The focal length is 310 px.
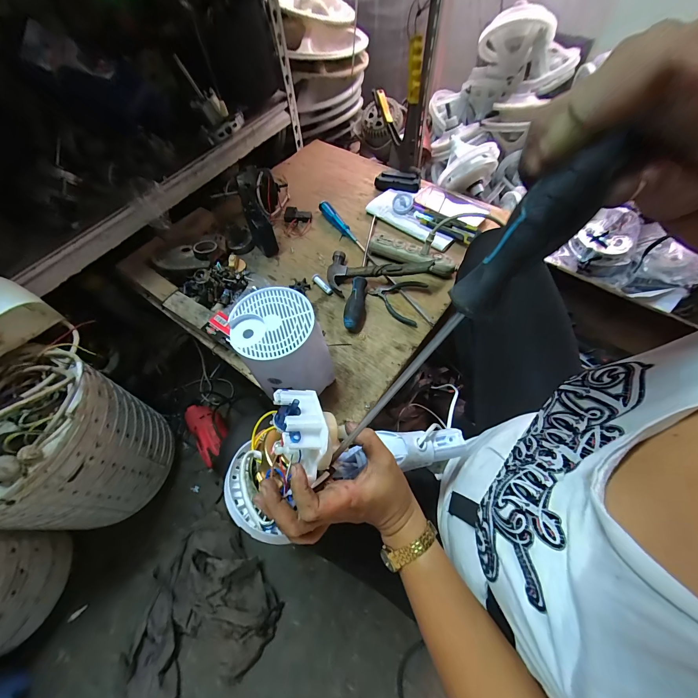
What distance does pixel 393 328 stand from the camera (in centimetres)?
56.9

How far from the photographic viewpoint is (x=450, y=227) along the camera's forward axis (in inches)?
26.07

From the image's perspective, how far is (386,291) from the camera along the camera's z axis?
60.3 cm

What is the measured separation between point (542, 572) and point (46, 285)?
0.83 meters

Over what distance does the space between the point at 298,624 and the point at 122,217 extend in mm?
880

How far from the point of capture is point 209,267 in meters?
0.59

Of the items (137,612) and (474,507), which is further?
(137,612)

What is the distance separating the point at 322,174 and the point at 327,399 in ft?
2.05

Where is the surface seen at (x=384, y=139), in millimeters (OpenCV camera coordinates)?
(97, -568, 839)

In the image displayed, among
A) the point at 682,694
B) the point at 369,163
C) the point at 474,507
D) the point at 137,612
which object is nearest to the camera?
the point at 682,694

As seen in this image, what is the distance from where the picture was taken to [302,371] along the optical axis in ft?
1.46

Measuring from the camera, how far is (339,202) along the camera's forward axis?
75.9cm

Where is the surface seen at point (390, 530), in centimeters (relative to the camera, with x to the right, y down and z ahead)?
(4.1, 17.9, 30.6)

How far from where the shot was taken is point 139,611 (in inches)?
24.37

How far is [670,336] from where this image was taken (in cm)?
66.9

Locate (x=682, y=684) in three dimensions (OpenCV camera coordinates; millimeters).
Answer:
(127, 128, 118)

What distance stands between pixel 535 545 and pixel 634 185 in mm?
203

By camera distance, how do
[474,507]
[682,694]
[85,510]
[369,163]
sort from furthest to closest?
[369,163] > [85,510] > [474,507] > [682,694]

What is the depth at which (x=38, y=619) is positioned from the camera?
0.59 metres

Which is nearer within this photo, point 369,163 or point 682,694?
point 682,694

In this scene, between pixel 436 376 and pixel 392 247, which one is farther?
pixel 436 376

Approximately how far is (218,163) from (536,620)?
2.987 ft

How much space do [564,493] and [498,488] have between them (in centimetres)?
5.9
